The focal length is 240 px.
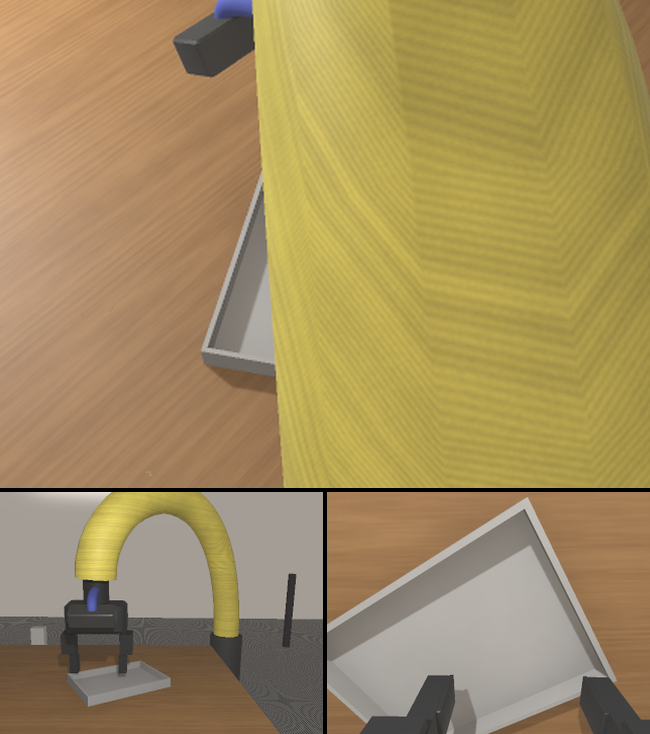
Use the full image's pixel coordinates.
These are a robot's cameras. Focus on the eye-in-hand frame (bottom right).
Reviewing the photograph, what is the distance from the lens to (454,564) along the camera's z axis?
0.126 meters

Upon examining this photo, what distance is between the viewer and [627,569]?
0.125 meters

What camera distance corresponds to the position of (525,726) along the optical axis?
17.6cm

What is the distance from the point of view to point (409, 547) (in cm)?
12.7

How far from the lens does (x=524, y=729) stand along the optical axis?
0.580 feet

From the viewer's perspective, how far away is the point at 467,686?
159 mm
